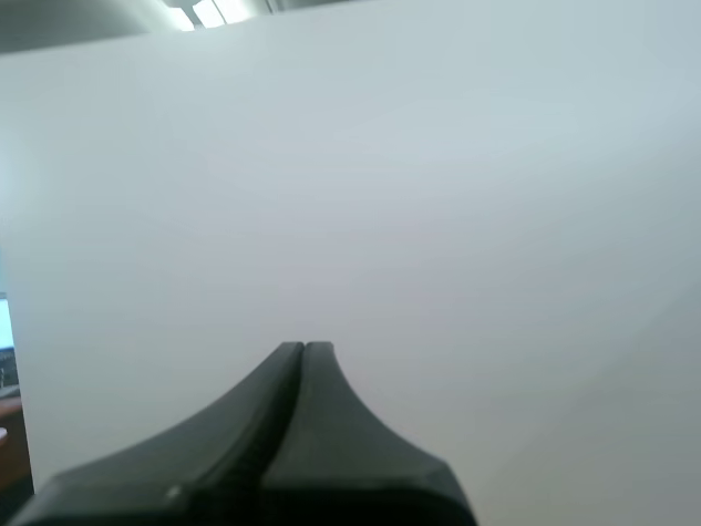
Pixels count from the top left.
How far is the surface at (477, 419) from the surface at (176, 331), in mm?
396 mm
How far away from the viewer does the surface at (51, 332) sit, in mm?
569 mm
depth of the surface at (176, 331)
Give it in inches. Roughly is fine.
22 in
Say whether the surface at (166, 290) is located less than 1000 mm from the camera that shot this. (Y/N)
Y
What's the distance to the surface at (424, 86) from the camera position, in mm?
541 mm
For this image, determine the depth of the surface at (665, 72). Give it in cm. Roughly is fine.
52 cm
